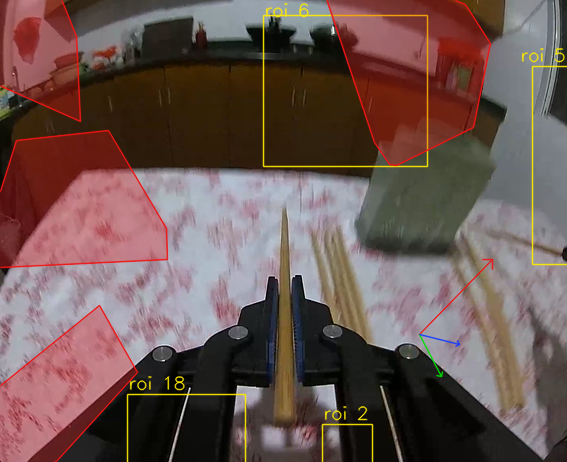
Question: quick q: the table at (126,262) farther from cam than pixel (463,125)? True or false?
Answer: false

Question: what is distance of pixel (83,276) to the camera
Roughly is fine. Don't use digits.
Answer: twenty centimetres

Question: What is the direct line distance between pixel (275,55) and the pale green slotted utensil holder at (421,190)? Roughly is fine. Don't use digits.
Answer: one hundred twenty-one centimetres

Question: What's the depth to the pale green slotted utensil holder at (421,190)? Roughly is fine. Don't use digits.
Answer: twenty-one centimetres

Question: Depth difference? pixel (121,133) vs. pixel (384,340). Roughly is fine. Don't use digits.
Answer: one hundred five centimetres

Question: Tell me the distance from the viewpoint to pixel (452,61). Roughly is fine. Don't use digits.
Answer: one hundred twenty-four centimetres

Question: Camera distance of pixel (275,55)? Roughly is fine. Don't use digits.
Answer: one hundred four centimetres

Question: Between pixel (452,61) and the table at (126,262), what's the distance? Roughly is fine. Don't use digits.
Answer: two hundred twenty-seven centimetres

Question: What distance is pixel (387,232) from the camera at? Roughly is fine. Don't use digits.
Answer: twenty-six centimetres

